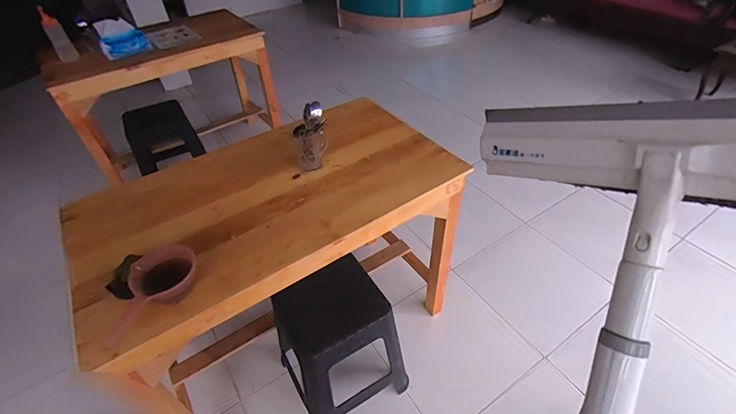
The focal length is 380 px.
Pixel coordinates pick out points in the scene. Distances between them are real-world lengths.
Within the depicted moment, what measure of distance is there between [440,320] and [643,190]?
1332mm

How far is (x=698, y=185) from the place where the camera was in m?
0.243

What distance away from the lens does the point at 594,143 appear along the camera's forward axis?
0.934 ft

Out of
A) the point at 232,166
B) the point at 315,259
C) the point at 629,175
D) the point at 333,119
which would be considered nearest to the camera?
the point at 629,175

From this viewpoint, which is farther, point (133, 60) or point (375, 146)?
point (133, 60)

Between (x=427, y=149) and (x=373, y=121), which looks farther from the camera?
(x=373, y=121)

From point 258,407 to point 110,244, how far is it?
0.774m

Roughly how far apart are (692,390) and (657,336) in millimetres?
233

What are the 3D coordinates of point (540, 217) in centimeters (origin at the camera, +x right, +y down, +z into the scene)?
(89.0, 5.6, 194.7)

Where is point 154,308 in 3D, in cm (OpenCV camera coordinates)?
(-41.9, 20.0, 74.2)

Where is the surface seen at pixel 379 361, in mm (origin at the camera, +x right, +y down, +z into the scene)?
(40, 544, 1324)

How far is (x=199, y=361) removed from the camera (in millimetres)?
1241

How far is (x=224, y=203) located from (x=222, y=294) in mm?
294

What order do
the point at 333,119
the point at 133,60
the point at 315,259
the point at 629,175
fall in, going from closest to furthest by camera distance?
1. the point at 629,175
2. the point at 315,259
3. the point at 333,119
4. the point at 133,60

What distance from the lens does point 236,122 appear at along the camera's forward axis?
239.2 cm

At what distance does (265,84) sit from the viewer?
2142 mm

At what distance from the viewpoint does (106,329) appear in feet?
2.394

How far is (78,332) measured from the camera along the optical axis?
2.405 feet

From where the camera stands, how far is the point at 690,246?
178.6 centimetres

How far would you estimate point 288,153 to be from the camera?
1089mm

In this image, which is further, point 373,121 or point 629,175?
point 373,121

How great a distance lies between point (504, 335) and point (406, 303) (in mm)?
395

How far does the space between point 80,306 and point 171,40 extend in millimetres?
1662
